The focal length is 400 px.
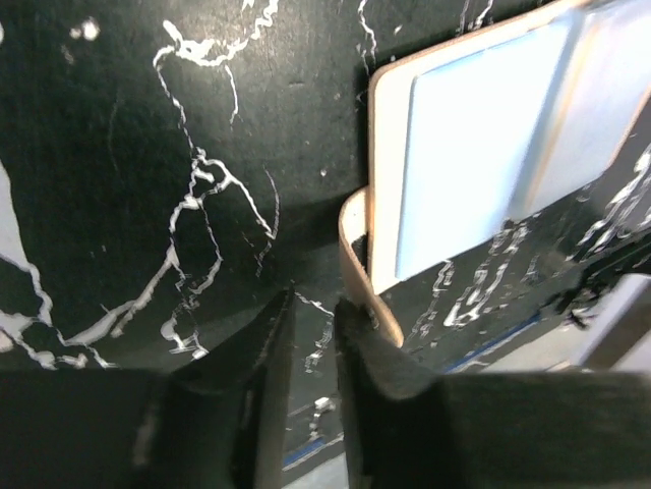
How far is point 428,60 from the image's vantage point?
11.0 cm

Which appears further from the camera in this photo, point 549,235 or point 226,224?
point 549,235

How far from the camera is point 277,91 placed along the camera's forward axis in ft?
0.325

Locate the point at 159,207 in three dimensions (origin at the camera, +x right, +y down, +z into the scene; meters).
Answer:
(-0.041, -0.010, 0.103)

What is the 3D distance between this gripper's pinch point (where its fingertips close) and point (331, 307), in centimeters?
3.1

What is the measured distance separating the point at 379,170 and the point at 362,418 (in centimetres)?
7.5

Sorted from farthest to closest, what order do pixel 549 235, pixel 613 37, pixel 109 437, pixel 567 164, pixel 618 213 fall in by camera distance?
pixel 618 213
pixel 549 235
pixel 567 164
pixel 613 37
pixel 109 437

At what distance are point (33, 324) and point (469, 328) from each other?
0.920ft

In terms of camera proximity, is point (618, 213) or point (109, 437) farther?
point (618, 213)

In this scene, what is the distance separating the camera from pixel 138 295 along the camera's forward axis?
118mm

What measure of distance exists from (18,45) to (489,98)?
0.125 metres

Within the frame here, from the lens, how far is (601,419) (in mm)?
31

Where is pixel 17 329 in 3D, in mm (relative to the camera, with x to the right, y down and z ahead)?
(-80, 22, 104)

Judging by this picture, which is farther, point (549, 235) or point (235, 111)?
point (549, 235)

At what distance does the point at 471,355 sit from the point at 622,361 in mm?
189

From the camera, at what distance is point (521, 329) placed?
0.389 m

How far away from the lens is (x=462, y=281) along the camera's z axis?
0.237 metres

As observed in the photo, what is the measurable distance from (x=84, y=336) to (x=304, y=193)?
0.079 m

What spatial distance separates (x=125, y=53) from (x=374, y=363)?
3.11 inches

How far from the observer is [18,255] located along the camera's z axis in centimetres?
9.2

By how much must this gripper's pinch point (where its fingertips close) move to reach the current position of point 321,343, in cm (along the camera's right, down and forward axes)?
(0.4, 2.9, 4.8)

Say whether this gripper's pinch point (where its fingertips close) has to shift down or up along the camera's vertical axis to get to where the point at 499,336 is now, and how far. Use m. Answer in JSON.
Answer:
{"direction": "down", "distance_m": 0.064}

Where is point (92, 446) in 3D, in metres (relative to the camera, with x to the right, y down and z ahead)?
(-0.018, 0.015, 0.031)

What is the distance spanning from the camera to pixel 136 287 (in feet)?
0.379

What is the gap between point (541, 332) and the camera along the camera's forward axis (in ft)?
1.476

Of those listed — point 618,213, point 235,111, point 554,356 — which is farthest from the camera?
point 554,356

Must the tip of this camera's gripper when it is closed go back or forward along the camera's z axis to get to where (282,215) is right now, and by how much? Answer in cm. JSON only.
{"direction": "back", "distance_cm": 2.2}
